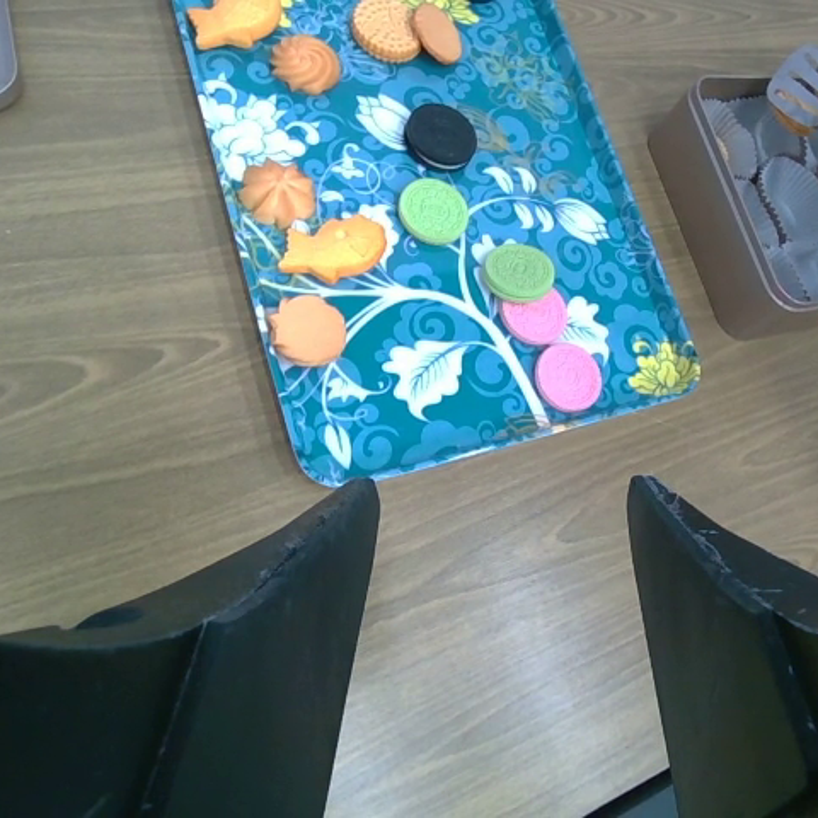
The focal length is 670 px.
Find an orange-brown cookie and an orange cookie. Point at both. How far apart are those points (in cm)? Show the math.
Orange-brown cookie: pixel (304, 60), depth ≈ 40.2 cm
Orange cookie: pixel (384, 33), depth ≈ 43.0 cm
Gap across the image ≈ 5.4 cm
Depth gap = 43.0 − 40.2 = 2.8 cm
Distance = √(gap across the image² + depth gap²) = √(5.4² + 2.8²) = 6.1 cm
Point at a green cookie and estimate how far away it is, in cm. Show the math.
Pixel: (432, 212)
Opposite edges: (399, 212), (467, 212)
Size in the image = 467 − 399 = 68 px
True size ≈ 4.3 cm
Depth = focal length × true size ÷ size in the image = 670 × 4.3 ÷ 68 = 42.4 cm
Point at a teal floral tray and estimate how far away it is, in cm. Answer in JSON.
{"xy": [428, 387], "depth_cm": 38.2}
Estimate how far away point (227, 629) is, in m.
0.07
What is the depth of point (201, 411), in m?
0.34
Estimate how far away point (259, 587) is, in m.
0.09
